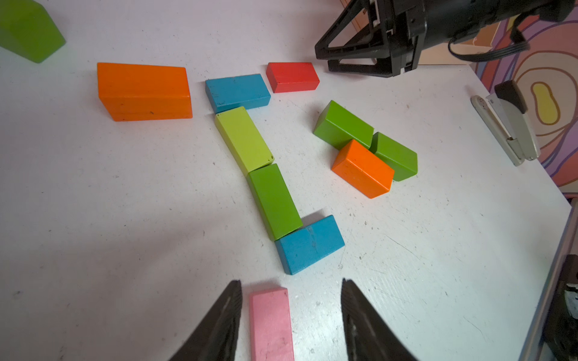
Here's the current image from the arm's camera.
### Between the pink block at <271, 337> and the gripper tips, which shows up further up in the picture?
The gripper tips.

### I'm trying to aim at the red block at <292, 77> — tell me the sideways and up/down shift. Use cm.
0.3 cm right; 7.9 cm up.

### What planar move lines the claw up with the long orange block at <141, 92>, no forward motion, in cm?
11.2 cm left; 7.3 cm up.

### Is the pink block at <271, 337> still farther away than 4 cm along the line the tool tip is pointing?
No.

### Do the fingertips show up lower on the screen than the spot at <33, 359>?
No.

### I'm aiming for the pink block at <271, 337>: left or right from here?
Left.

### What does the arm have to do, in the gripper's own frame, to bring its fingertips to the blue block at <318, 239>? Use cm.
2.5 cm right; 4.1 cm down; 7.6 cm forward.

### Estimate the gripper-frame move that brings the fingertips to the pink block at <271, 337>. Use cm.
1.3 cm left; 7.3 cm down; 1.8 cm forward.

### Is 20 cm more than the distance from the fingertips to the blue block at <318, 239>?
Yes.

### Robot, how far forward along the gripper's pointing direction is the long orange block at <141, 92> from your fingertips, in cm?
10.1 cm.

